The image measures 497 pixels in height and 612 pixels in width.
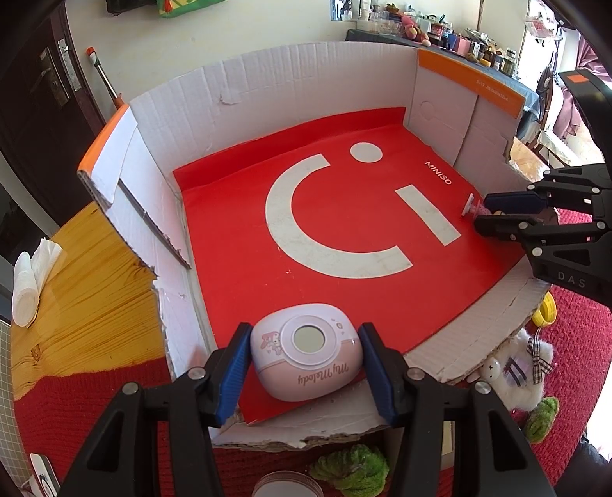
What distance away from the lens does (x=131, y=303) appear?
0.151m

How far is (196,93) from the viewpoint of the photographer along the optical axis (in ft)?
0.464

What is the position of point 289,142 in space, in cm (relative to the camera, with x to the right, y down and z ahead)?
(-1.6, -10.2, 21.2)

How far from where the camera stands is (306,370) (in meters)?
0.085

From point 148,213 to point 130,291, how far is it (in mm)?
88

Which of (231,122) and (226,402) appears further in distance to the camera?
(231,122)

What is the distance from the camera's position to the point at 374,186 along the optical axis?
193mm

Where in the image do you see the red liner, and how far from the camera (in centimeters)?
(344,215), 17.6 centimeters

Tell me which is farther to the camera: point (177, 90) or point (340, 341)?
point (177, 90)

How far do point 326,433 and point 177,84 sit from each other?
22.6 cm

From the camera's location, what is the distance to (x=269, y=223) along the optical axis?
176mm

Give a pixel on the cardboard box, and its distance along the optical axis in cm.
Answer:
(290, 79), 16.7 cm

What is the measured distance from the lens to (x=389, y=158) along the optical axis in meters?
0.214

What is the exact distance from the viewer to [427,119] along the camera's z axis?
21.2 cm

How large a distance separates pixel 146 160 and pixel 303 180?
130 mm

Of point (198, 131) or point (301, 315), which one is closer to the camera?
point (301, 315)

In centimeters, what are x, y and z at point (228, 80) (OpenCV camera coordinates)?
(-6.0, -13.3, 14.7)

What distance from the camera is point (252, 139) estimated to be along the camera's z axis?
0.196 metres

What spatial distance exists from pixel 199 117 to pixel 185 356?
6.74 inches
